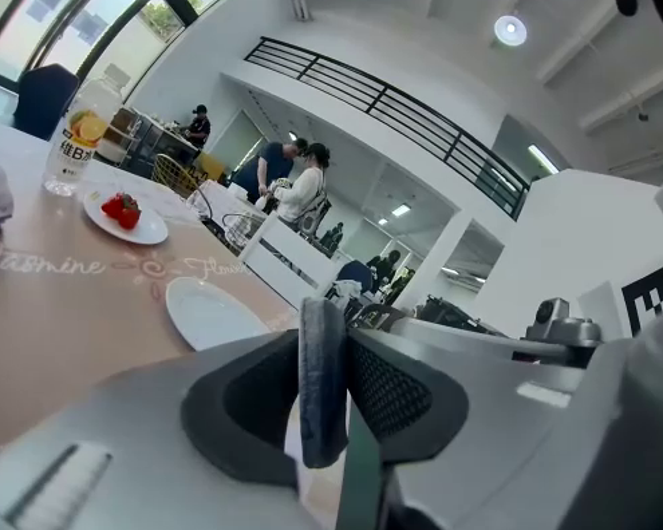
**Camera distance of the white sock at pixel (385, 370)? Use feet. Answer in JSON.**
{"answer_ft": null}

